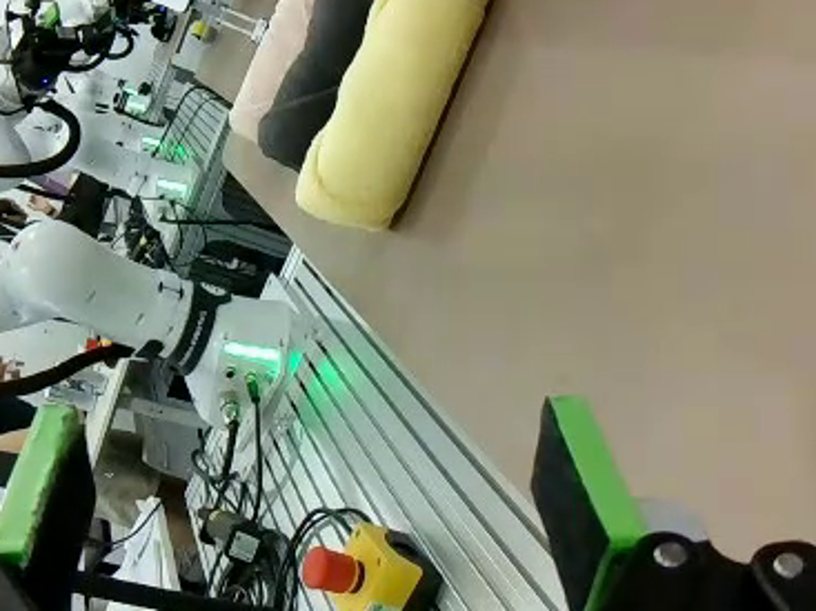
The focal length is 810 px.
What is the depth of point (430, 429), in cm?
72.7
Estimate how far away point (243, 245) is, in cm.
223.5
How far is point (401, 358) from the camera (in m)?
0.526
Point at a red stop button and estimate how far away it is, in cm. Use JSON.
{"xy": [361, 576], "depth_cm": 62.1}
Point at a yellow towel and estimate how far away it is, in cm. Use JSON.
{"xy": [392, 85], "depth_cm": 55.9}
